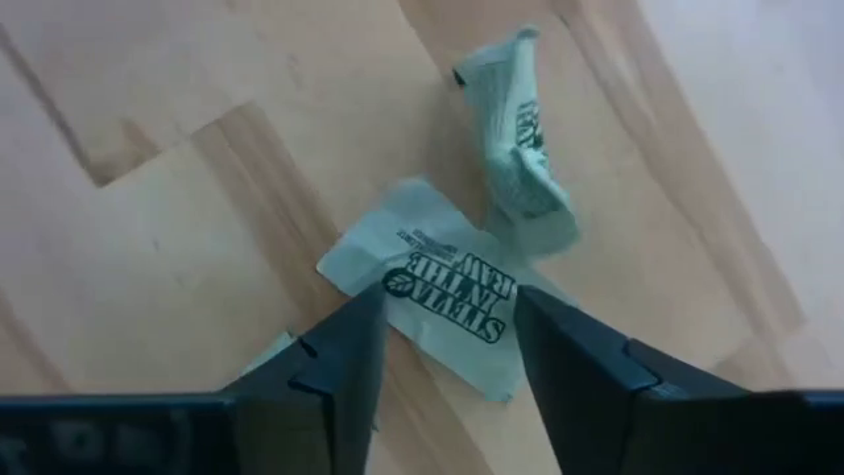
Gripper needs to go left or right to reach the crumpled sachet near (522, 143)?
Right

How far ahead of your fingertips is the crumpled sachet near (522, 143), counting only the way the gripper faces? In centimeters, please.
0.6 cm

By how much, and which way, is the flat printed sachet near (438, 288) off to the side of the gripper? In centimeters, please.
0.6 cm to the left

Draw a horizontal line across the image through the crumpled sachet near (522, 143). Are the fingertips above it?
No

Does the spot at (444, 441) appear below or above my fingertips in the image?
Below

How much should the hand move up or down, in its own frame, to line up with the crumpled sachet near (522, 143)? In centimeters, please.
4.1 cm up

